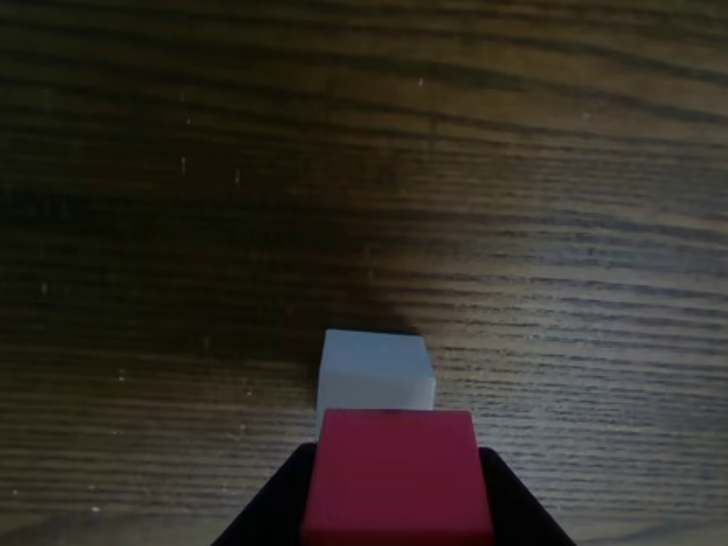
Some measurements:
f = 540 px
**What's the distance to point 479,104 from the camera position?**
Estimated at 12.9 centimeters.

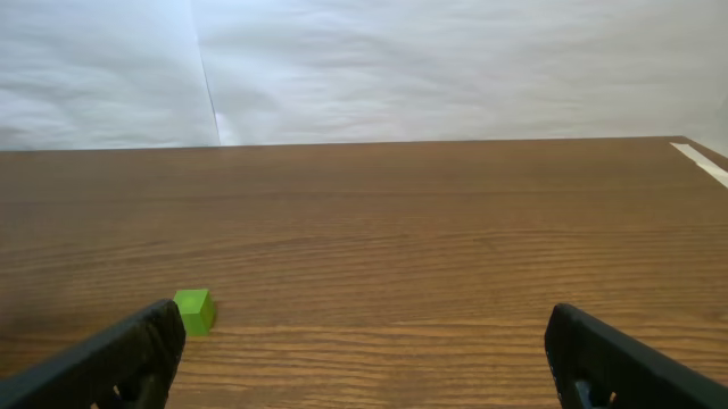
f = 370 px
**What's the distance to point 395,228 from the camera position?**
Estimated at 42.7 centimeters.

